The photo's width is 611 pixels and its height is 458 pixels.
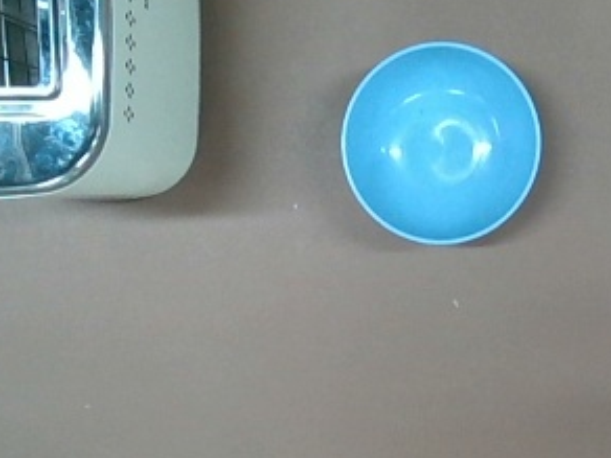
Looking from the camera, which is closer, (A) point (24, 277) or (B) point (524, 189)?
(B) point (524, 189)

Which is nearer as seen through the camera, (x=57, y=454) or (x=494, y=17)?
(x=494, y=17)

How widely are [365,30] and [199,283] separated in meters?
0.225

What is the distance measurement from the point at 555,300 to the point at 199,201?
10.91 inches

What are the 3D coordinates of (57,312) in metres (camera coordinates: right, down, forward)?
(-0.187, 0.066, 0.658)

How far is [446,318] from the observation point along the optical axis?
0.602 meters

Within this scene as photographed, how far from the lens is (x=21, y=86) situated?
19.48 inches

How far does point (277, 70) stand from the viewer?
0.624 meters

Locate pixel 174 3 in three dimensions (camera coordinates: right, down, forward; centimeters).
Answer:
(-8.1, -14.4, 56.2)

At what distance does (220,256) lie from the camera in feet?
2.079

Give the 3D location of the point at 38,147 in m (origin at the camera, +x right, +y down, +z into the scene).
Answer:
(-0.140, -0.042, 0.470)

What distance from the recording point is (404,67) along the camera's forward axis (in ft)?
1.887

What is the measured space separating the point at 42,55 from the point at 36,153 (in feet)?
0.173

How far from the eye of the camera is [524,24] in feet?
1.931

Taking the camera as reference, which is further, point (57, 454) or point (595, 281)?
point (57, 454)

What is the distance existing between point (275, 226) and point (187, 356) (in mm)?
121

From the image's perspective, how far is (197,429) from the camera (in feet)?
2.097

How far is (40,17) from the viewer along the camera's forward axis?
1.563ft

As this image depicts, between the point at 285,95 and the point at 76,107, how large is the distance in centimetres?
19.2

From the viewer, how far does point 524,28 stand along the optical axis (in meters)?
0.588

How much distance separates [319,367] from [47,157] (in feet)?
0.834

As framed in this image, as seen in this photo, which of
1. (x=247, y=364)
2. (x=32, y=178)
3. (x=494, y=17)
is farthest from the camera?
(x=247, y=364)

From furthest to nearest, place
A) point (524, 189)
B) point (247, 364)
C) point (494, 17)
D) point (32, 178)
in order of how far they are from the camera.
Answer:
point (247, 364), point (494, 17), point (524, 189), point (32, 178)
